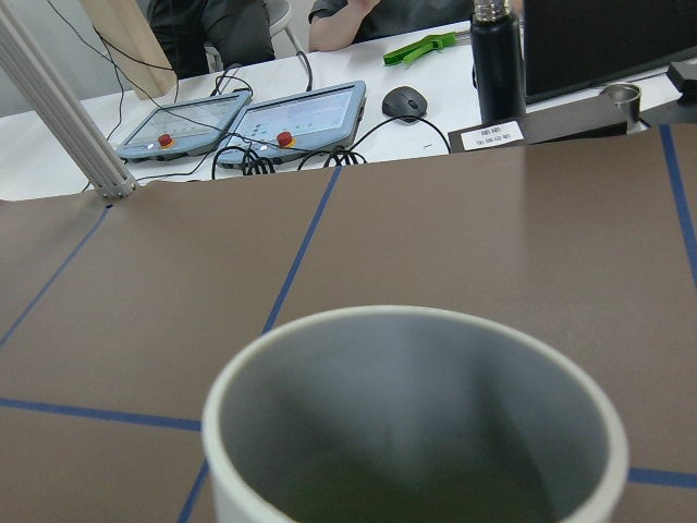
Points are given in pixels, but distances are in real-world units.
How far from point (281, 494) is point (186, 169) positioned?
104.5 centimetres

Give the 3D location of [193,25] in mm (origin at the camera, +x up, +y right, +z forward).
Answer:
(813, -544, 1747)

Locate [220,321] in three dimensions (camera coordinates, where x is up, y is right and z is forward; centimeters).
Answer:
(-7.0, -14.5, 56.6)

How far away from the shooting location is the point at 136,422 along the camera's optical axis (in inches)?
19.72

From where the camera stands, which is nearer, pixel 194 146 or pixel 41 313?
pixel 41 313

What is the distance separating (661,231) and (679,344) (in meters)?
0.13

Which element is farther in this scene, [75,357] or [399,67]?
[399,67]

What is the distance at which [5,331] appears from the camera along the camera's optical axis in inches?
26.83

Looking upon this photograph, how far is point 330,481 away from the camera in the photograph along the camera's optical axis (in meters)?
0.14

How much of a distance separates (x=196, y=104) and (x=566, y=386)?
4.248 ft

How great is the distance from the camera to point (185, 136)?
3.724ft

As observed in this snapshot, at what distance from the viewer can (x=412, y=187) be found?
0.63m

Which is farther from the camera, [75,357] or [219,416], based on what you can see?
[75,357]

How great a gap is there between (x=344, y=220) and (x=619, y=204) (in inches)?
11.94

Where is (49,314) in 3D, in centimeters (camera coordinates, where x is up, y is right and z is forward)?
(-7.4, -40.6, 67.9)

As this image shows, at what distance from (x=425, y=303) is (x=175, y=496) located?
0.923 ft

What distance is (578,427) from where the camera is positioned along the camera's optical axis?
101mm

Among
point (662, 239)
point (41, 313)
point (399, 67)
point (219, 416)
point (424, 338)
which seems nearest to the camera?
point (219, 416)

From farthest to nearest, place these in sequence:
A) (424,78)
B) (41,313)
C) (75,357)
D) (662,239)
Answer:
(424,78) → (41,313) → (75,357) → (662,239)

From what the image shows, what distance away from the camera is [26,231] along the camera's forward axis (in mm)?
875

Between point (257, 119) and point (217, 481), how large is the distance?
3.511 feet

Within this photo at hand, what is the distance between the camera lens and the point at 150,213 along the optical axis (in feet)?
2.58

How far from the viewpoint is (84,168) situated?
0.81 metres
